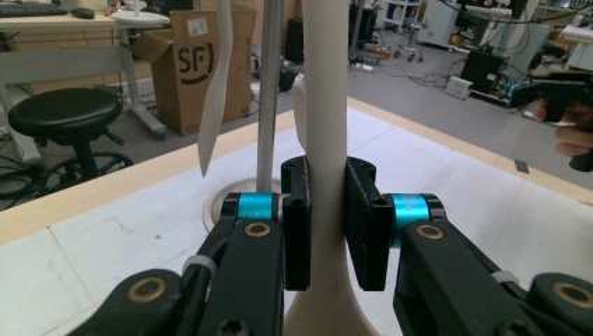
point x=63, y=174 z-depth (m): 1.3
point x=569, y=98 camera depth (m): 0.4
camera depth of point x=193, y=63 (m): 1.6
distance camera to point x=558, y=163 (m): 2.0
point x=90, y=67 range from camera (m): 1.7
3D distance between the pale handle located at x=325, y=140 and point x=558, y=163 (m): 2.6
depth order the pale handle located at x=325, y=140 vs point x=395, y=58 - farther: point x=395, y=58
